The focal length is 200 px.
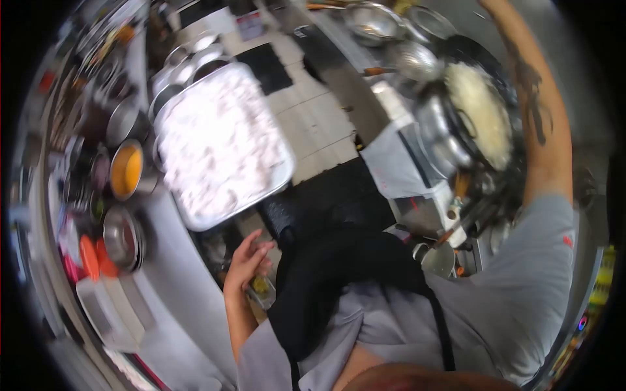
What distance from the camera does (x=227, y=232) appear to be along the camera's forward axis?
991 millimetres

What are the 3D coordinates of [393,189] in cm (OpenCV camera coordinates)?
(39.1, -4.7, 93.9)

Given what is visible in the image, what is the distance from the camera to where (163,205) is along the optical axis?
20.52 inches

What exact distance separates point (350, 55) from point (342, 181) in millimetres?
892

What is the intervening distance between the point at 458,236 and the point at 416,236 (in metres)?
0.608

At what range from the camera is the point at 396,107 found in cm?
67.1

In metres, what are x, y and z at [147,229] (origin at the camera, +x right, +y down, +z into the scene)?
(-0.567, 0.104, 0.496)

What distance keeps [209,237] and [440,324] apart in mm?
984

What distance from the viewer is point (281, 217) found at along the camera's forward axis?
1.438 m

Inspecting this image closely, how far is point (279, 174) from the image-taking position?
0.531m

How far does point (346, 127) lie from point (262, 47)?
3.718ft

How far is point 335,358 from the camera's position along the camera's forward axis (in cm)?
15.7

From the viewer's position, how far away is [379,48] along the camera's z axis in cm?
69.6

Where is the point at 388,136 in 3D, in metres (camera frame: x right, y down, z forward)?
(0.301, -0.259, 0.755)

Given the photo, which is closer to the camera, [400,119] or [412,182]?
[400,119]

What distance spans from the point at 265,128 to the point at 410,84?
0.692 metres

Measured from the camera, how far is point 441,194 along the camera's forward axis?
677 mm

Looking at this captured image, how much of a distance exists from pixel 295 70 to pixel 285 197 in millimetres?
991

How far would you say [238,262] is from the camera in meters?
0.410
